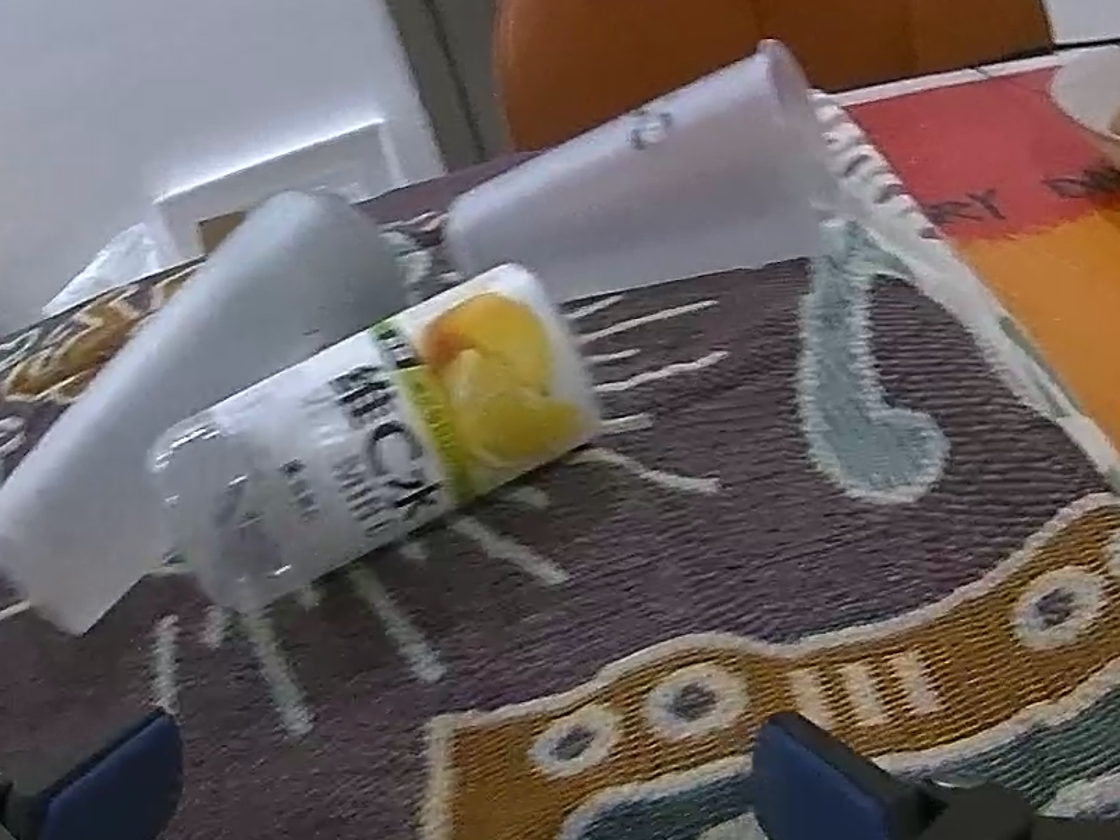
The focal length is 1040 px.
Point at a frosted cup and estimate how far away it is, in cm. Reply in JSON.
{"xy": [712, 179], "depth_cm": 34.6}
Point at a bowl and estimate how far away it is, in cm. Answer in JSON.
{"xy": [1092, 84], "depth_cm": 39.6}
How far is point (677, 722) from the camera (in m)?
0.215
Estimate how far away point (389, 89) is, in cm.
169.3
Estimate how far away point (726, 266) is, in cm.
37.1
